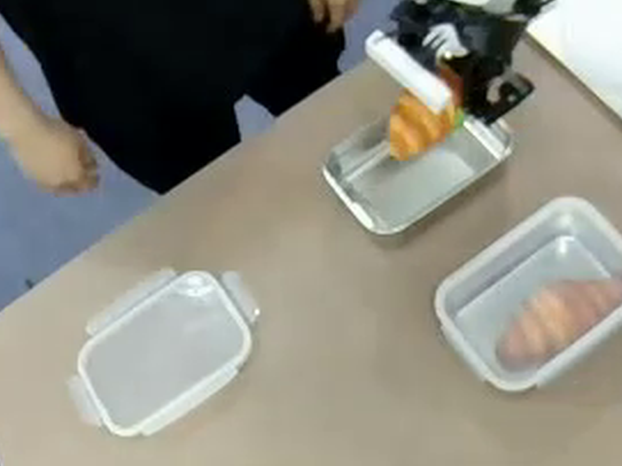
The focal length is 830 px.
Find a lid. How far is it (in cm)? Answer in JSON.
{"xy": [173, 343], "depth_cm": 91.1}
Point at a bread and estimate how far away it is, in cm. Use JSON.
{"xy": [561, 313], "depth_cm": 73.8}
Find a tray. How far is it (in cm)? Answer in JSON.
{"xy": [565, 239], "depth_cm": 79.6}
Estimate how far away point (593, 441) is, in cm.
72.8
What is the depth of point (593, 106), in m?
0.848
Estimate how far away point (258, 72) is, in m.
1.019
